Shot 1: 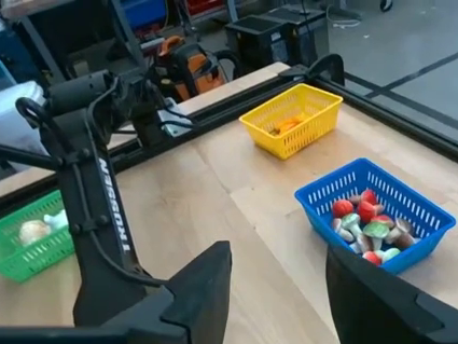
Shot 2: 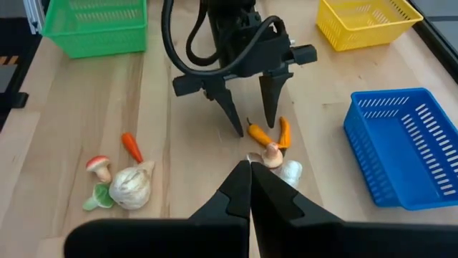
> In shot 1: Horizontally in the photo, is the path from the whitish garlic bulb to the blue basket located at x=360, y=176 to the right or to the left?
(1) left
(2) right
2
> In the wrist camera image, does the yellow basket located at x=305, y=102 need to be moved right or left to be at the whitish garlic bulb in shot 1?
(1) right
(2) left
2
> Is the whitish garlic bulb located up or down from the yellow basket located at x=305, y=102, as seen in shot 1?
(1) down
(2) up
1
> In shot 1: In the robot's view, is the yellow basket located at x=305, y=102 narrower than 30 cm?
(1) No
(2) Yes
2
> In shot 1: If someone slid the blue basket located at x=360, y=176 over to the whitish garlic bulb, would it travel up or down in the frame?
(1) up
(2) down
2
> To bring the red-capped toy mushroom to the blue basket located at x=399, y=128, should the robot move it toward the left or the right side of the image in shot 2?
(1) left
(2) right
2
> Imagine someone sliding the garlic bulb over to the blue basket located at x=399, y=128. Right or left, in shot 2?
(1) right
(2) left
1
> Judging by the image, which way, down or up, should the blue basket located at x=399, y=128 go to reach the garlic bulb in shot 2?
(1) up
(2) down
2
